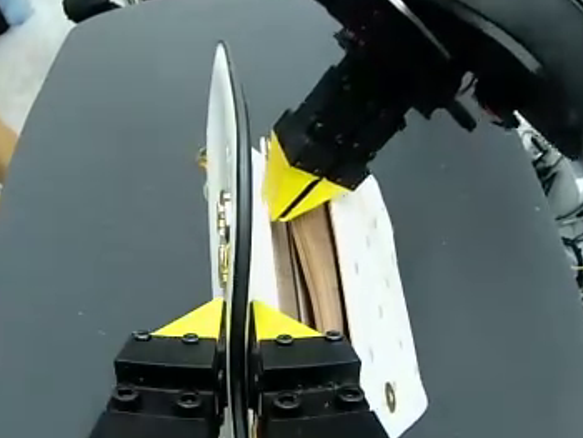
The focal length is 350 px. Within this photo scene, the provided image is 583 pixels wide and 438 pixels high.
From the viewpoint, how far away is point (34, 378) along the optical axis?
26.9 cm

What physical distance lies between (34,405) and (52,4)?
3.746m

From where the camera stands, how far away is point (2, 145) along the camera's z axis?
80.6 cm

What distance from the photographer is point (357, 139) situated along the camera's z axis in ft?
0.508

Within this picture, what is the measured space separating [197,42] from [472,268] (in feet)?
1.597

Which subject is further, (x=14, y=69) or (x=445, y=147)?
(x=14, y=69)

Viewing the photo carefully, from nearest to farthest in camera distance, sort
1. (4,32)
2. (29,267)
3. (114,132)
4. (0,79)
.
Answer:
(29,267) → (114,132) → (0,79) → (4,32)

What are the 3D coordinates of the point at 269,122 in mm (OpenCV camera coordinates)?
(-25, -112, 400)

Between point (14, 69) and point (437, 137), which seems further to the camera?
point (14, 69)

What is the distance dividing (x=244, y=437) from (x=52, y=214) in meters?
0.383

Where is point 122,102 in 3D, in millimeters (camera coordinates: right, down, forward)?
(-235, -161, 433)

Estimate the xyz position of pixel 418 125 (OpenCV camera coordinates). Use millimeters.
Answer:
(154, -106, 390)

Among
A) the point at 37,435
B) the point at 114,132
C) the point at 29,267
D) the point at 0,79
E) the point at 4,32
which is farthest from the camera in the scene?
the point at 4,32

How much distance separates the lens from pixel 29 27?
2238 millimetres

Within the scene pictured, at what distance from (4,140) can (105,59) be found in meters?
0.664

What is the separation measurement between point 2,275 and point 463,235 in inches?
20.58

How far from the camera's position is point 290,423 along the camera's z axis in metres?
0.068

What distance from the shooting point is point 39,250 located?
1.100 feet

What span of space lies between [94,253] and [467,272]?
0.380 metres

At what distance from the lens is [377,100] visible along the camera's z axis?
0.466 ft

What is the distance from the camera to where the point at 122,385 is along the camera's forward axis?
74 mm

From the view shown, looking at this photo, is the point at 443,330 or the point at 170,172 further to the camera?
the point at 170,172

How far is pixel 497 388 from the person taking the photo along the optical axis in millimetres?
260
